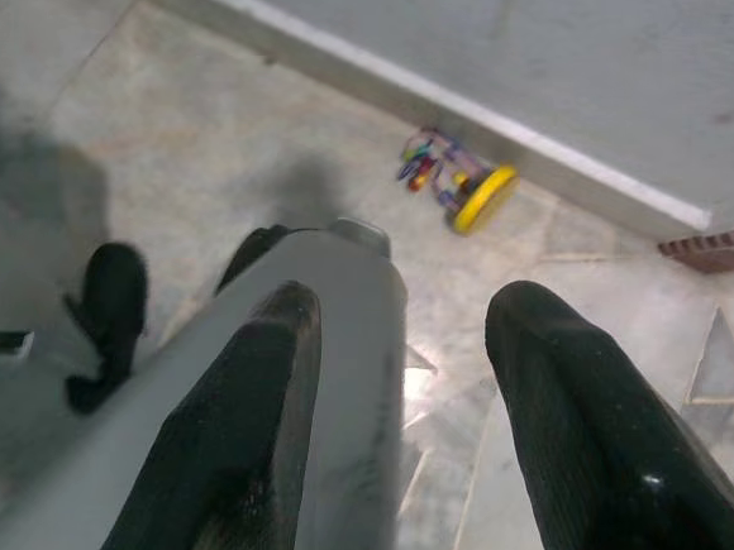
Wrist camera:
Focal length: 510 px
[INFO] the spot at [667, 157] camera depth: 0.465 m
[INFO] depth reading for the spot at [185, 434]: 0.061 m
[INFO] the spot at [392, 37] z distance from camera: 0.483 m
